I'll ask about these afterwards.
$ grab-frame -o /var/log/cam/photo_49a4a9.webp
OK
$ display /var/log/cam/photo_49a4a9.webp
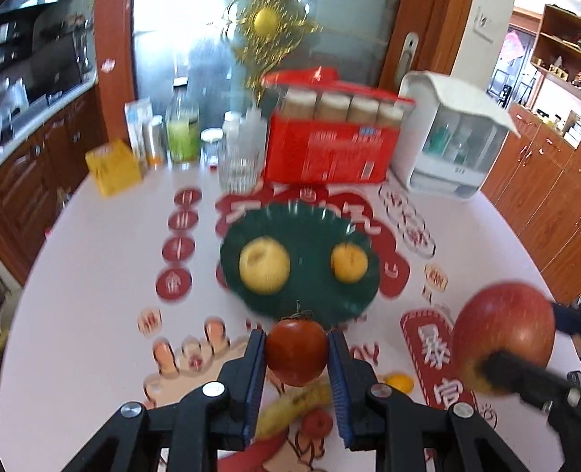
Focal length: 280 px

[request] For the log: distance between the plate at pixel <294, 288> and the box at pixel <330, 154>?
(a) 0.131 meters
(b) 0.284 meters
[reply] b
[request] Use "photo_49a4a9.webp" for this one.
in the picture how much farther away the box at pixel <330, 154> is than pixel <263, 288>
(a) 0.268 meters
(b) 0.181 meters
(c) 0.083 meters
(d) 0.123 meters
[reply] b
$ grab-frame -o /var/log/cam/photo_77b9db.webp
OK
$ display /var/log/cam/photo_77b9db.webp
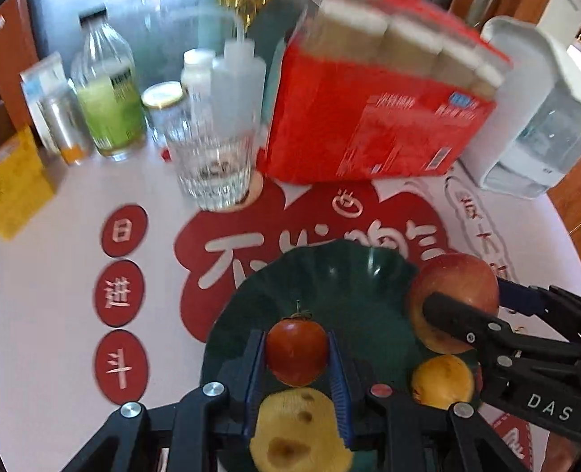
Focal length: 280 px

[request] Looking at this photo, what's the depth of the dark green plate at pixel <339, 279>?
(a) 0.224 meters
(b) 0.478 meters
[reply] a
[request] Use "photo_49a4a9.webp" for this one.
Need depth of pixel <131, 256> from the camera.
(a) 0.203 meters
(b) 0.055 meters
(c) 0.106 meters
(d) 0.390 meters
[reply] d
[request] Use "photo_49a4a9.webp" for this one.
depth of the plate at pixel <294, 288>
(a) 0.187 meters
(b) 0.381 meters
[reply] b
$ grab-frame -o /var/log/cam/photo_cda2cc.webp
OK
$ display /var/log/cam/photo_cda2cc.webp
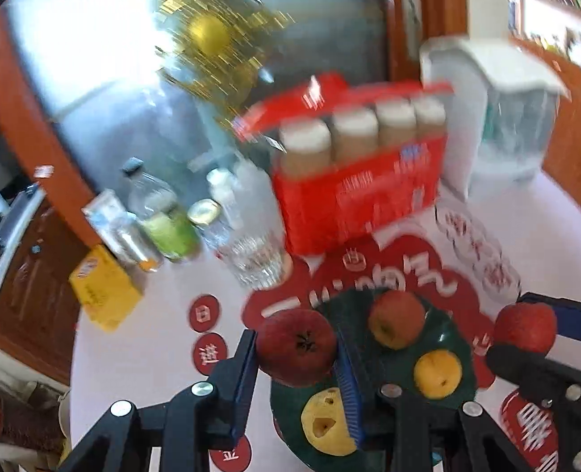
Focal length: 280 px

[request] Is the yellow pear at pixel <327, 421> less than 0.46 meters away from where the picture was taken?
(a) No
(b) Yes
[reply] b
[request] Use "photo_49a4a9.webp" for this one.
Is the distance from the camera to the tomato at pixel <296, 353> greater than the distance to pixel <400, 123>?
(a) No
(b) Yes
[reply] a
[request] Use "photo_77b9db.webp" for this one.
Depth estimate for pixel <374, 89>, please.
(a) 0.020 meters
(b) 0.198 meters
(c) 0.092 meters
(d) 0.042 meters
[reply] b
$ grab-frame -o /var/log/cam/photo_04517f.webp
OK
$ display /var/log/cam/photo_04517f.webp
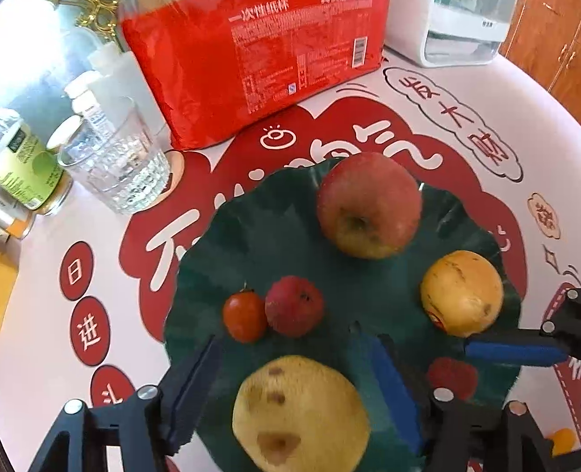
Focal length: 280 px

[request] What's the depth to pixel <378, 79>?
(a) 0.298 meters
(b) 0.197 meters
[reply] a
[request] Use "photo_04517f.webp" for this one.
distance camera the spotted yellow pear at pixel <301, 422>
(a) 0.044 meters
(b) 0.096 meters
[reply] b
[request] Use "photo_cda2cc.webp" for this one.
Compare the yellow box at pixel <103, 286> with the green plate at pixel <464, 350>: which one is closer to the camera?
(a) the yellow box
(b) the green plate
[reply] b
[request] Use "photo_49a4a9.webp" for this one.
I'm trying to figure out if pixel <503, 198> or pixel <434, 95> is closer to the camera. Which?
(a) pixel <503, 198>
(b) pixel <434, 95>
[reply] b
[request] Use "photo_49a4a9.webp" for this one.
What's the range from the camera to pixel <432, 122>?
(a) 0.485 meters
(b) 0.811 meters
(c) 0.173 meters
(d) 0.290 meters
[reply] a
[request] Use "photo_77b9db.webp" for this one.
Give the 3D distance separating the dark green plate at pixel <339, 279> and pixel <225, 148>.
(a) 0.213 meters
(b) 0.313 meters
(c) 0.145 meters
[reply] c
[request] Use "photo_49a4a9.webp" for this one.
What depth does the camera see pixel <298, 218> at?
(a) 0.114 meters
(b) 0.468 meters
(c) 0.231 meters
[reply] b
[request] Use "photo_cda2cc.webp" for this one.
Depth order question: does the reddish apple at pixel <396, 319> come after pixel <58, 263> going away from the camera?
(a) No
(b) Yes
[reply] a
